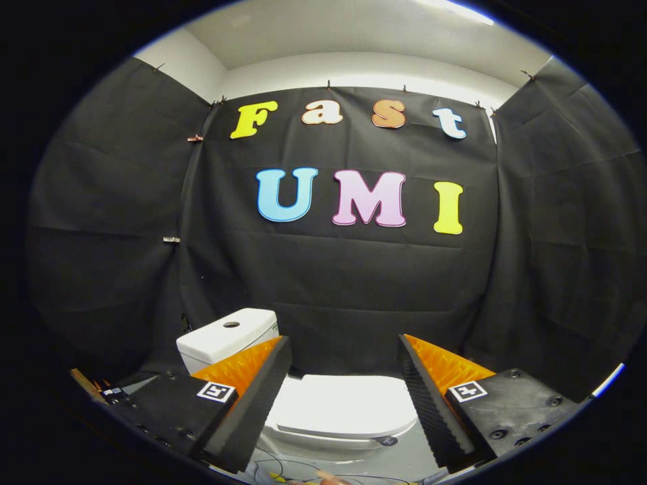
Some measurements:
Q: Can you estimate how far the surface at (x=410, y=161) is from the surface at (x=208, y=196)?
A. 1.103 metres
B. 2.039 metres
A: A.
Q: Give me the range from the camera to the white tank near (x=226, y=337).
A. 0.401 metres
B. 0.231 metres
A: A.
Q: How much is the distance from the surface at (x=319, y=178) to the white tank near (x=226, y=337)?
A. 1.822 metres
B. 0.890 metres
A: B.
Q: Is the surface at (x=450, y=116) less than 0.5 metres out from the lens?
A. Yes
B. No
A: B.
